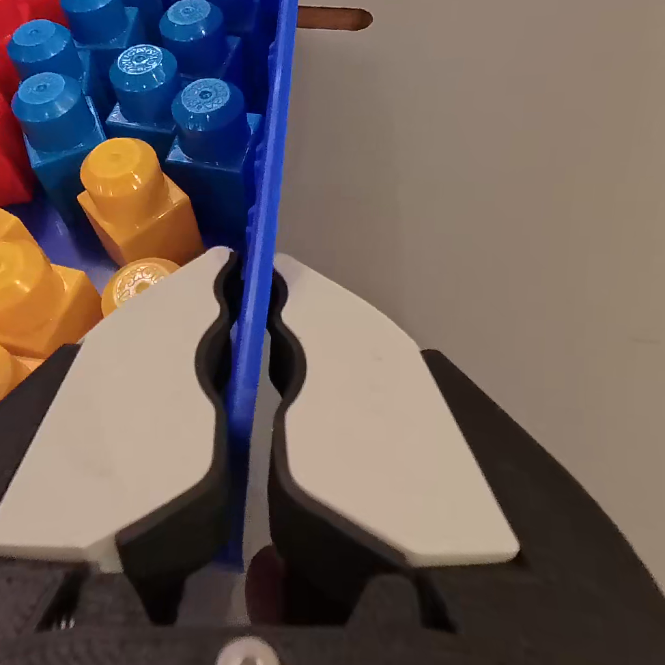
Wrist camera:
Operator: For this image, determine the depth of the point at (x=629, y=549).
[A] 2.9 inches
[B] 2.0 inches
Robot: [A]
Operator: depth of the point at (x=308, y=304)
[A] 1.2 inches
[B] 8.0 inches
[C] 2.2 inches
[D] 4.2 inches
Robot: [D]
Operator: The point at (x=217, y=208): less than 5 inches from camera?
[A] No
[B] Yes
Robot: [A]
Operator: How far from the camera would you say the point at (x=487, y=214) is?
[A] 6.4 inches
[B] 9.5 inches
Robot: [B]
